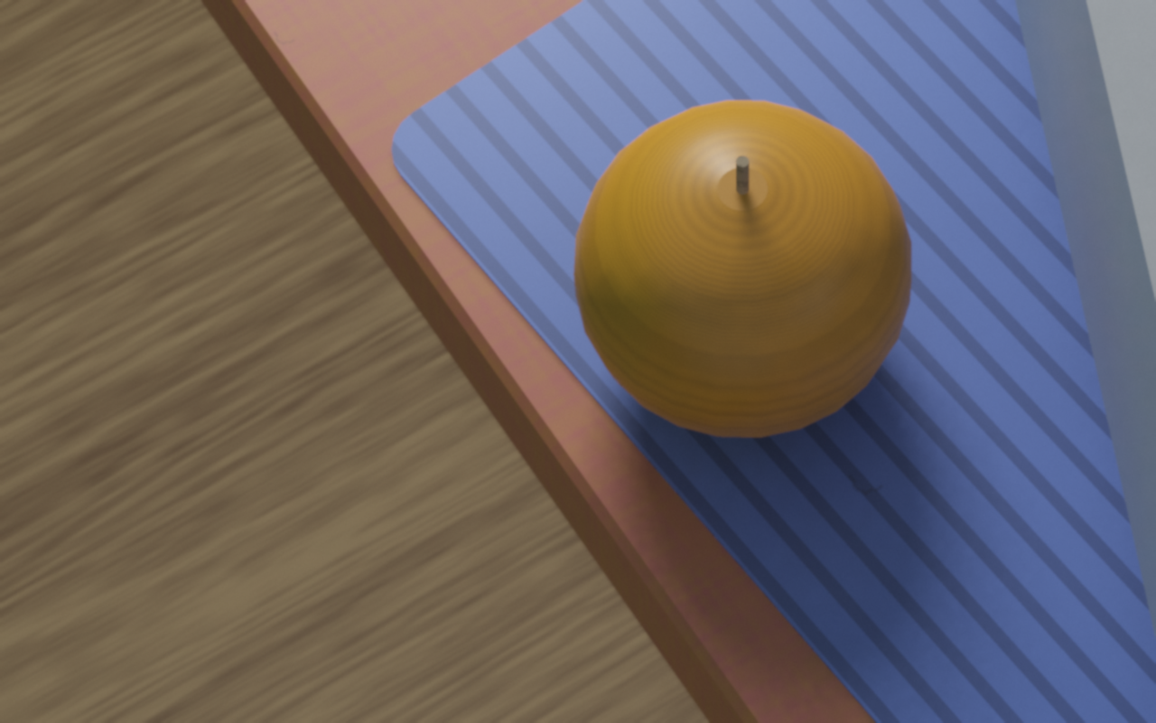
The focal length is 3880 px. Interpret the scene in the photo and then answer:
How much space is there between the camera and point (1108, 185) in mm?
747

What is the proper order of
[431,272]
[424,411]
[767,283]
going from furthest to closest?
[424,411] → [431,272] → [767,283]

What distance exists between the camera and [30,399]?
1.71 m

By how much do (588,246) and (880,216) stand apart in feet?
0.19

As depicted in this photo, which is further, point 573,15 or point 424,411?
point 424,411

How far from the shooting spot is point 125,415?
1701 mm

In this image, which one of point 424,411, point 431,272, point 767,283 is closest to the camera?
point 767,283

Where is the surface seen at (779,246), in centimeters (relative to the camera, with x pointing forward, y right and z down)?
(73.8, 3.8, -2.2)

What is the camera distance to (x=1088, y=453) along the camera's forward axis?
78.2cm

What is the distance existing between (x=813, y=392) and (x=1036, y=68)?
0.354 ft

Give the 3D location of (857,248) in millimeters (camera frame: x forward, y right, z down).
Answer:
(745, 54, -22)

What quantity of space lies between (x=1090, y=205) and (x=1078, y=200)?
0.01 metres

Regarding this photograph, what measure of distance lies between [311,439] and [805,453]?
0.92 meters

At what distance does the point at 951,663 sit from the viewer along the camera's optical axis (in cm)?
76.1

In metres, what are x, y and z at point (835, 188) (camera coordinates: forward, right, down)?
(0.747, 0.050, -0.033)

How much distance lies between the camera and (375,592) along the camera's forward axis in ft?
5.43

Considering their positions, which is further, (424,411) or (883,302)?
(424,411)

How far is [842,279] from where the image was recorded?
74.2 cm

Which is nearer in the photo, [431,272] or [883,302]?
[883,302]

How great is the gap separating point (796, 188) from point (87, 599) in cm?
96.0

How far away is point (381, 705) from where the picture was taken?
163.1cm

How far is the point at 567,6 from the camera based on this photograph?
0.84 meters

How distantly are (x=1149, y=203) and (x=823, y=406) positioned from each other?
3.08 inches
